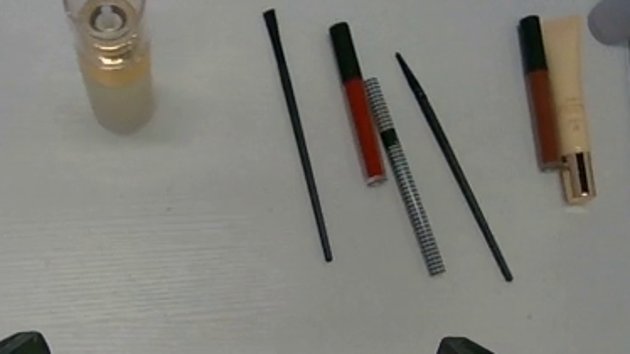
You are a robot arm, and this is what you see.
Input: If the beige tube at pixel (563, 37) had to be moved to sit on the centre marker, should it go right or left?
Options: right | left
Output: left
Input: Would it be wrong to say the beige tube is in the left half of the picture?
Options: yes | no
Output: yes
